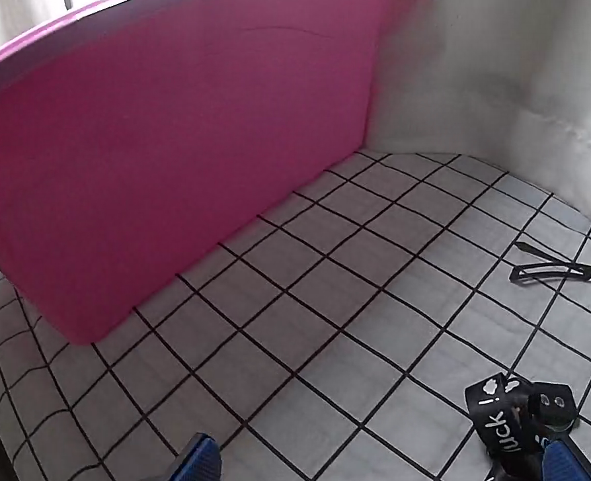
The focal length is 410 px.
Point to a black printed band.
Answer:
(508,431)

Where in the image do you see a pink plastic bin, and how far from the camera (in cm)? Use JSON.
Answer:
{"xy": [171, 145], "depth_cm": 22.3}

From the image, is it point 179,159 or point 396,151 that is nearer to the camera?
point 179,159

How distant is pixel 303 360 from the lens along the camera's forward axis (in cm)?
22.0

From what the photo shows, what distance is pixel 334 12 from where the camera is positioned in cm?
24.6

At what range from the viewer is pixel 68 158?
17.6cm

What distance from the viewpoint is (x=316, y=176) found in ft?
1.15

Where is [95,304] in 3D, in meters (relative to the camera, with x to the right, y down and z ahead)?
(-0.129, 0.033, 0.234)

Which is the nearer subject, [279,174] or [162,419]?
[162,419]

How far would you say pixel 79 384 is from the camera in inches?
8.90

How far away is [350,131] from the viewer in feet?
1.12

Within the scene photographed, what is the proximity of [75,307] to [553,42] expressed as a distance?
38.7cm

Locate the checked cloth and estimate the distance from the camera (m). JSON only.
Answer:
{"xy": [316, 345], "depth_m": 0.227}

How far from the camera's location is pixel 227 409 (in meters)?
0.20

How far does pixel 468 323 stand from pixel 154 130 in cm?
21.2

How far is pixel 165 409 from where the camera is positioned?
207mm

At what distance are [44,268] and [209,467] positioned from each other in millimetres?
158

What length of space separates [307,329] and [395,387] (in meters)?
0.06

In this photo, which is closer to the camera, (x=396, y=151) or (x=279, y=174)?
(x=279, y=174)

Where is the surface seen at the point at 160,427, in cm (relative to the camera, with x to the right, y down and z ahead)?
(-7.9, 9.7, 19.9)

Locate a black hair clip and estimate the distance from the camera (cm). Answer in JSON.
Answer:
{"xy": [551, 271], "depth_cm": 23.9}
